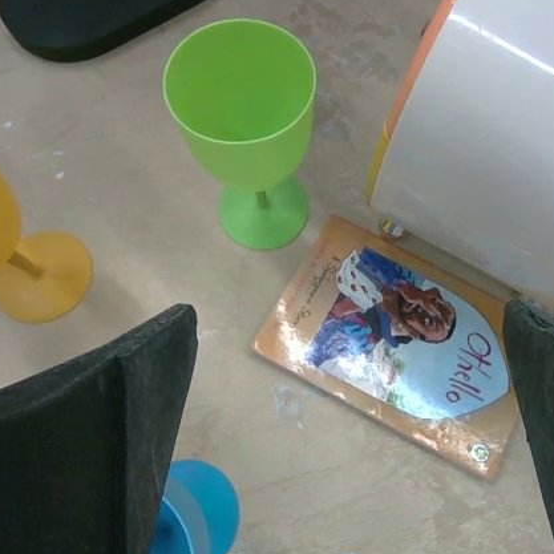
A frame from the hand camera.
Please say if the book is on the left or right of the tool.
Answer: right
